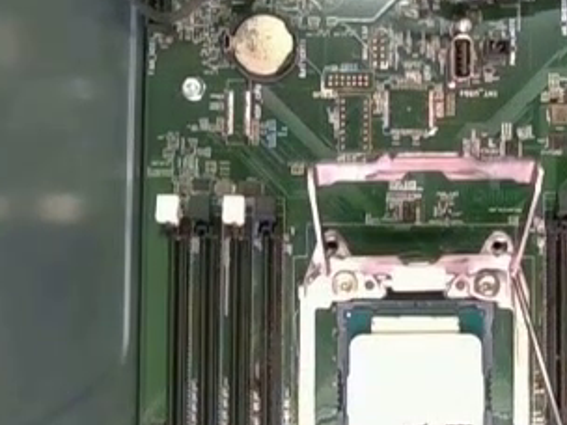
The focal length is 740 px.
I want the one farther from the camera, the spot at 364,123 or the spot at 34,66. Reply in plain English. The spot at 364,123 lies farther out.
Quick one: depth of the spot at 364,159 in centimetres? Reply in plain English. Depth: 24.3 cm.
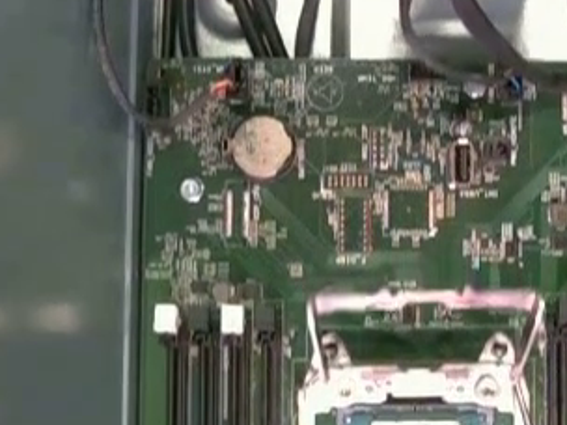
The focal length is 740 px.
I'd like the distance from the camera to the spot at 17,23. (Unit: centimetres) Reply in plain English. Roughly 17.4 cm.
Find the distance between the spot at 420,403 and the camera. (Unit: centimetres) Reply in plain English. That's 24.1 cm.
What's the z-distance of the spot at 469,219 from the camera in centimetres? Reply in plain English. That's 24.3 cm.
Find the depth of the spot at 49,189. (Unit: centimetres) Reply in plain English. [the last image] 19.3 cm.
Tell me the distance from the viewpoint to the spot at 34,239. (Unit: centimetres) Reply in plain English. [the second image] About 18.6 cm.
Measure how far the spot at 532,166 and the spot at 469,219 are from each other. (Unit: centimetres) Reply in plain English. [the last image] 2.8 cm
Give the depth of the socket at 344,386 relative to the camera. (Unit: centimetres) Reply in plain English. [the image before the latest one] It's 24.3 cm away.
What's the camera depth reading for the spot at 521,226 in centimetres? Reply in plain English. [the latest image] I'd say 24.1 cm.
